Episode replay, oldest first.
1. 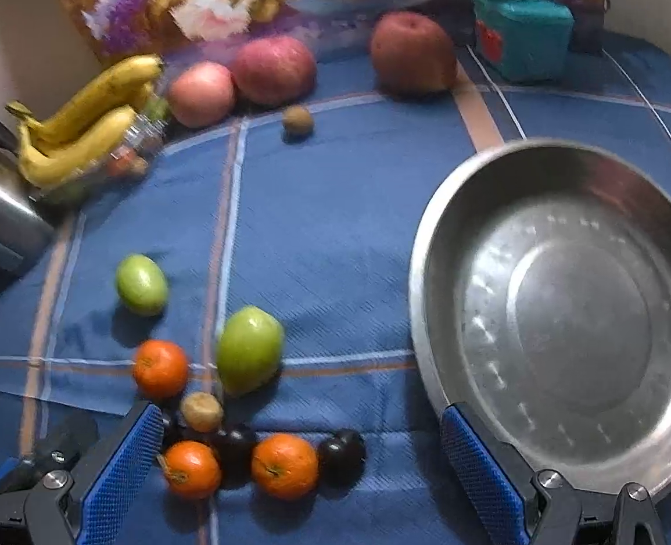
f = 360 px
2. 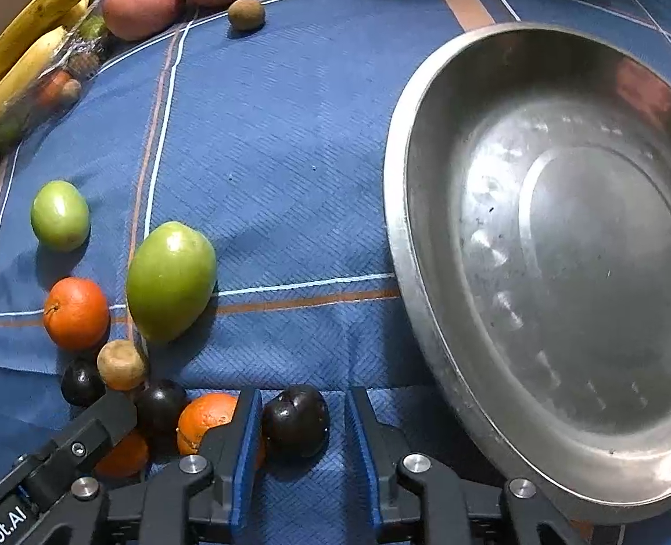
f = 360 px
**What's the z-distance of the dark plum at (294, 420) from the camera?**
roughly 11.8 cm

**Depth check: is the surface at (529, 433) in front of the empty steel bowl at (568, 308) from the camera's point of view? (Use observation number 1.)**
yes

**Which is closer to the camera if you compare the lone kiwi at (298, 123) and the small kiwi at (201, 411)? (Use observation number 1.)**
the small kiwi

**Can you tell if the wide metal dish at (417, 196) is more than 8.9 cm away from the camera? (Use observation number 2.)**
yes

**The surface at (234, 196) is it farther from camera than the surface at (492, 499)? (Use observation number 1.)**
yes

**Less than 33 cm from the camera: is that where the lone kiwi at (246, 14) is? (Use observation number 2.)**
yes

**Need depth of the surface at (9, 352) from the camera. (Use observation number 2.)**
roughly 17.0 cm

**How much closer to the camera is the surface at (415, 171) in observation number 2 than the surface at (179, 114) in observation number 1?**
17.7 cm

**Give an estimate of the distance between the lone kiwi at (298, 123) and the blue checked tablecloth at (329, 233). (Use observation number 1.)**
roughly 10.4 cm

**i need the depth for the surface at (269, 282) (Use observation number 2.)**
roughly 15.1 cm

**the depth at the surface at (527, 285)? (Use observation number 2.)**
roughly 13.4 cm

